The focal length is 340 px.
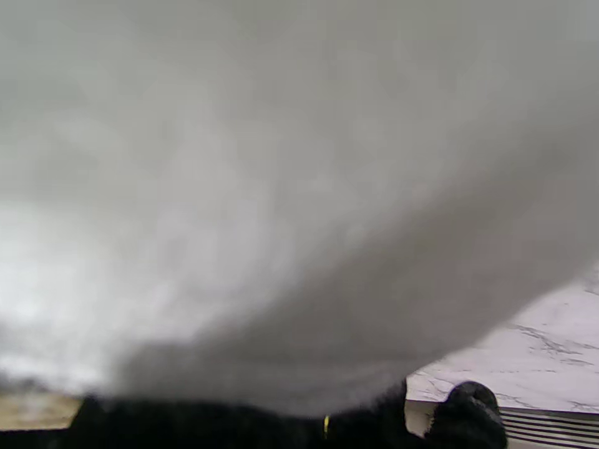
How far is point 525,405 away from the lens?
0.383 m

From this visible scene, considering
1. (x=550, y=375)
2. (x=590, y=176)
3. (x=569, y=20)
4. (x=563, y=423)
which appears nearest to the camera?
(x=569, y=20)

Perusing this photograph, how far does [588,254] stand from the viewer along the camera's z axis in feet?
0.387

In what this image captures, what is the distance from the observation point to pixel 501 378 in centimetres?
33.0

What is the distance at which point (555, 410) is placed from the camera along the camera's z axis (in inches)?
14.69

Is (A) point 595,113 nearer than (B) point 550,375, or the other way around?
(A) point 595,113

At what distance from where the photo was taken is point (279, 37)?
0.245 feet

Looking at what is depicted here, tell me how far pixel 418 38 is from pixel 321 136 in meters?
0.029

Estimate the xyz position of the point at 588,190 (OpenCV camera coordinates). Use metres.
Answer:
(0.084, -0.010, 0.101)

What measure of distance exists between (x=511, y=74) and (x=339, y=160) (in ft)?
0.141

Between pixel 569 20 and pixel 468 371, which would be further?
pixel 468 371

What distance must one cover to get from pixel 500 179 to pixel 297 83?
0.202ft

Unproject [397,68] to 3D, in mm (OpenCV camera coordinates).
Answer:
(22, -35, 80)

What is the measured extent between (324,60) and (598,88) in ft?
0.210

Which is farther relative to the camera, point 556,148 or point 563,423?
point 563,423

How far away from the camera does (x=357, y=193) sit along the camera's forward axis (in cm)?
9.1

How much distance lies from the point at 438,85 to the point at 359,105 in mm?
19

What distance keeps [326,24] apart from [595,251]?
117mm

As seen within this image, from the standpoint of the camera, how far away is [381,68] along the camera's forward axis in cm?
7.9

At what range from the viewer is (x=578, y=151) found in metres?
0.093

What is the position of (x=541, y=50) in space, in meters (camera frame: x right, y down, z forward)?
(0.053, -0.038, 0.077)

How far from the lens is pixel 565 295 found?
19.0 cm

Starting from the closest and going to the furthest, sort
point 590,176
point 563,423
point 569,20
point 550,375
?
point 569,20
point 590,176
point 550,375
point 563,423
